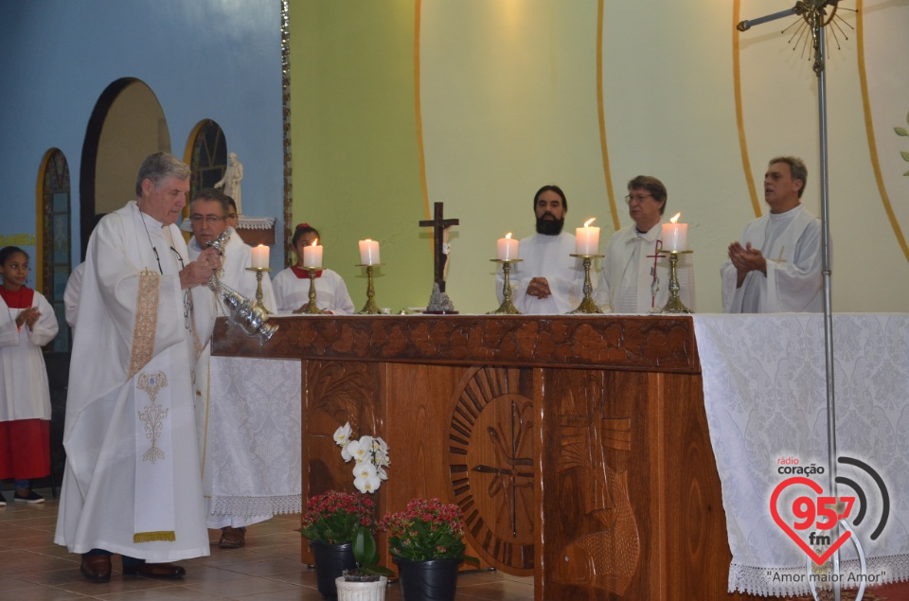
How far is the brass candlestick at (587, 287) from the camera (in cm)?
429.3
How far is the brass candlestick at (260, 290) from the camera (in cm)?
547.7
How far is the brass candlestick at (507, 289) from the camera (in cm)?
462.5
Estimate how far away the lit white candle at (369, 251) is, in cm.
507.4
